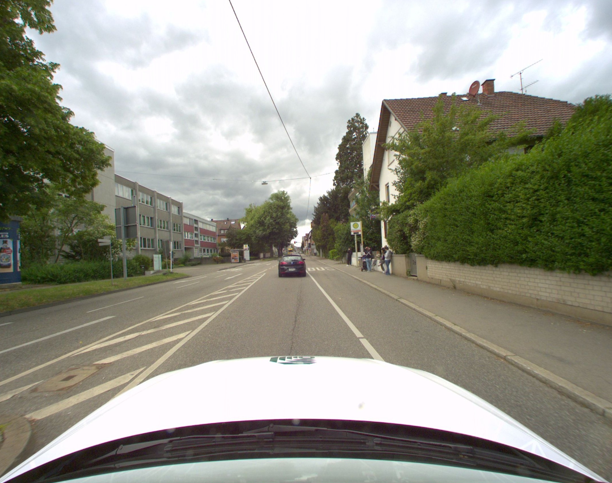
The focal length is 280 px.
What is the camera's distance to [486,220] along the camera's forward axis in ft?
22.7

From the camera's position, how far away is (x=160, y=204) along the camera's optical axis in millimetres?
46435

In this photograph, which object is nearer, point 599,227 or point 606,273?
point 599,227

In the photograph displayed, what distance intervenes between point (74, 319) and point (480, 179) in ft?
35.0

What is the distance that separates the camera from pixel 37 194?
1008cm

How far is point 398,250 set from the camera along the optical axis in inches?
543

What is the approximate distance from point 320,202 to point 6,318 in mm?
51580

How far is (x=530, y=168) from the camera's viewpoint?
18.8ft

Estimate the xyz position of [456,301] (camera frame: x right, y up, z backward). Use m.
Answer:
(3.67, -1.47, -6.98)

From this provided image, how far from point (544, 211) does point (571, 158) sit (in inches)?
37.1

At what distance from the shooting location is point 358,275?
15.6m

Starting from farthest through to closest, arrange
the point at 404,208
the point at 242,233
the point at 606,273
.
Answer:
1. the point at 242,233
2. the point at 404,208
3. the point at 606,273

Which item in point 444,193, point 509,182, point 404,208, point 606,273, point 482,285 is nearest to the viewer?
point 606,273

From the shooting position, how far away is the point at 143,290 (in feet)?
41.5

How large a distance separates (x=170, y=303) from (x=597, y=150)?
9718mm

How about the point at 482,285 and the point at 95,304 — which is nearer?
the point at 482,285

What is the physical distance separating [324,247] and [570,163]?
4938 cm

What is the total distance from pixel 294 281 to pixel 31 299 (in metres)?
10.6

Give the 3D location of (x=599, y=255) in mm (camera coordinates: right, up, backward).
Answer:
(4501, -220, -4560)

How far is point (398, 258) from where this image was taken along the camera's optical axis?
46.2 ft

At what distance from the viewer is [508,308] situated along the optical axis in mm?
6038

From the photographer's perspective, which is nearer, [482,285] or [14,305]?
[482,285]

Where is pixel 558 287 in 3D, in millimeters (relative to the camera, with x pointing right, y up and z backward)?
(4798, -884, -5568)
